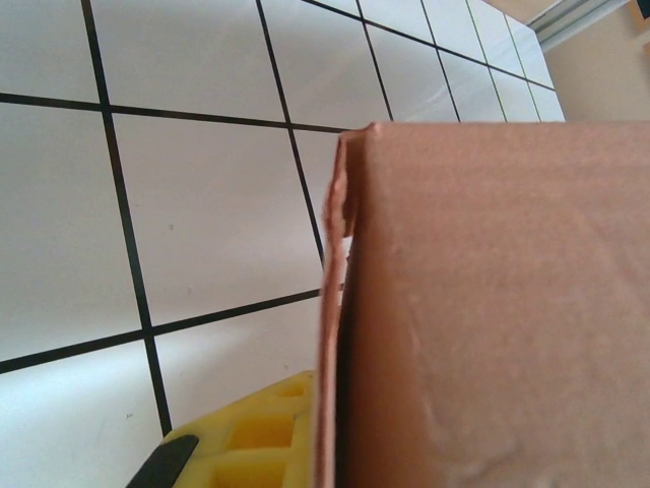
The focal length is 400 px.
Does this frame include the box?

yes

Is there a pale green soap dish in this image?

no

